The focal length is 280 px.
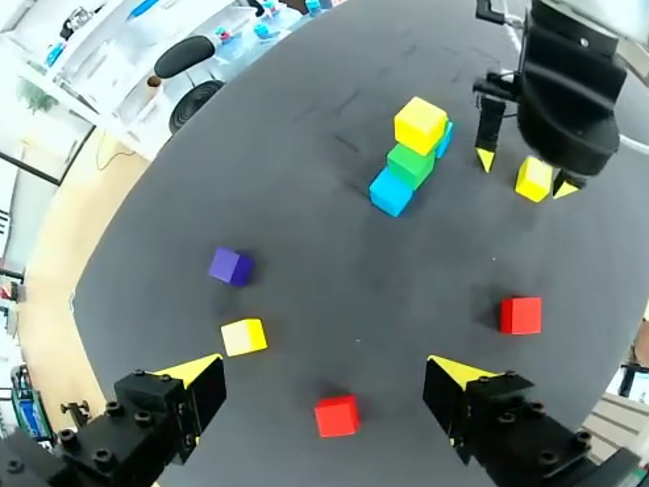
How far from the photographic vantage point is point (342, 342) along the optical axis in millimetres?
243

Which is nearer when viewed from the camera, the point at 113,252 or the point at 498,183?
the point at 498,183

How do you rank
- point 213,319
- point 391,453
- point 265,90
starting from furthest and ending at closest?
point 265,90 → point 213,319 → point 391,453

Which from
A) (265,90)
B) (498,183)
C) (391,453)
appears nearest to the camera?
(391,453)

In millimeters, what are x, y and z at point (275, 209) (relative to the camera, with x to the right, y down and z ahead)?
(-53, -37, 298)

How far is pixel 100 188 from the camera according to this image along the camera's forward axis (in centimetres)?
170.0

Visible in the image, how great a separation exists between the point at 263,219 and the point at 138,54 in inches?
55.02

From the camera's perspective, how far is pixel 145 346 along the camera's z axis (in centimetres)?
30.1

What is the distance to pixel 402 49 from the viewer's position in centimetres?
32.4

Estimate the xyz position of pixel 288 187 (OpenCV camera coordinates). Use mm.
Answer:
(-39, -62, 301)

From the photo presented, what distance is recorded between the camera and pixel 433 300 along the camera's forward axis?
0.763 ft

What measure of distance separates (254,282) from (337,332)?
10.1cm

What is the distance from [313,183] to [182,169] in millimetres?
210

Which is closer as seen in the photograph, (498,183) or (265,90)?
(498,183)

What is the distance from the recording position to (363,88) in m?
0.315

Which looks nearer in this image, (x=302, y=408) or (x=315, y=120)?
(x=302, y=408)

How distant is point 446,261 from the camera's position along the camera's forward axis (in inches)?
9.39

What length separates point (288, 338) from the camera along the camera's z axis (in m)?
0.257

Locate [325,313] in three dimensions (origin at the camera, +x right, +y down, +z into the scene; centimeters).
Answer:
(0.1, 6.6, 25.5)

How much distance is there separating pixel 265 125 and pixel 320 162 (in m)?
0.105

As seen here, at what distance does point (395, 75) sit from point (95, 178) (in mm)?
2609

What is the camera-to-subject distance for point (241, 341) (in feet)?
0.778

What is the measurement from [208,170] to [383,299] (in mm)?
275
